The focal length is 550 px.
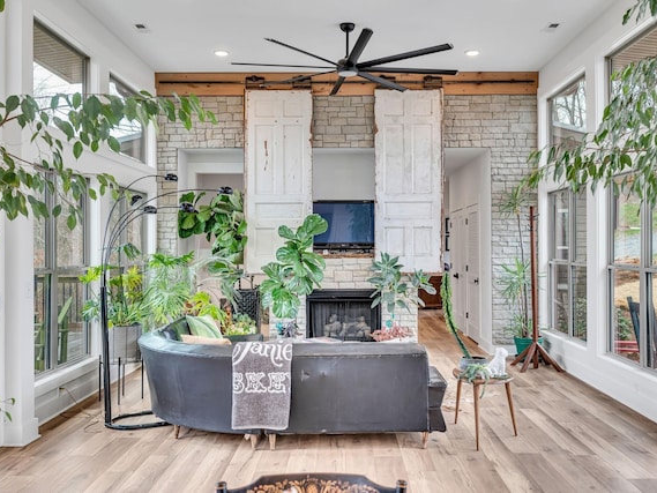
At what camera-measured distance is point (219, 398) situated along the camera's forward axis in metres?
3.55

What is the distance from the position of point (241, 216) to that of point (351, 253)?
1425 millimetres

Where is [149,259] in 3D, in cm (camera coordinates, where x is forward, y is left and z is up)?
(634, 205, -15)

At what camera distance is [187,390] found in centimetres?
362

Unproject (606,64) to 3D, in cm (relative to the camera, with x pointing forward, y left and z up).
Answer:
(499, -257, 169)

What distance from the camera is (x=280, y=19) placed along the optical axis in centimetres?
504

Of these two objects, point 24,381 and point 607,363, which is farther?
point 607,363

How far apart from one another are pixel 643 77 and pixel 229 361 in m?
2.70

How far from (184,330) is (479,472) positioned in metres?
2.54

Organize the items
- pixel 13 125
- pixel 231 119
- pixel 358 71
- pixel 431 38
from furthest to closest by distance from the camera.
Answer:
pixel 231 119 > pixel 431 38 > pixel 358 71 > pixel 13 125

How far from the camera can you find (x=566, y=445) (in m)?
3.62

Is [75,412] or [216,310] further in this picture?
[216,310]

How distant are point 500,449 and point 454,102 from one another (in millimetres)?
4371

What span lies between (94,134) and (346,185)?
19.5 ft

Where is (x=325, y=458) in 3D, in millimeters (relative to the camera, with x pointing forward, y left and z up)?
(3436, 21, -1332)

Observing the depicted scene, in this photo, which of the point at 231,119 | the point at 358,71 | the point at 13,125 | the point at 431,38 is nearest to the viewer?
the point at 13,125

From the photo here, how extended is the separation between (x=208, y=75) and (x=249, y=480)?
199 inches

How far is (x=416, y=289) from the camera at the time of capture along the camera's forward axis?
254 inches

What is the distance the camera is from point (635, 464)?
3266 millimetres

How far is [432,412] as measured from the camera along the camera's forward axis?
358 centimetres

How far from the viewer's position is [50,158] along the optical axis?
4.13m

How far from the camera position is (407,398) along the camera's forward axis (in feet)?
11.5

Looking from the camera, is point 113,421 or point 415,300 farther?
point 415,300
